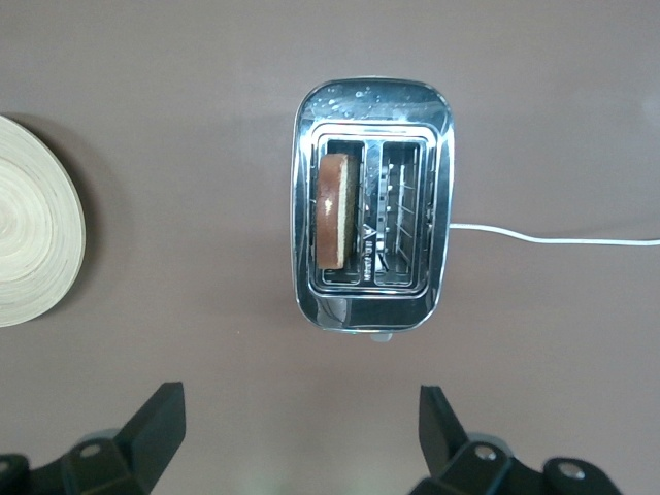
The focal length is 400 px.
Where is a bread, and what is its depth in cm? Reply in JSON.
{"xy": [337, 169], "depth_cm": 33.6}
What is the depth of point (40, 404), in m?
0.636
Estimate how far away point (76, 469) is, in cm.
9.8
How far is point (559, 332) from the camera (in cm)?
60.0
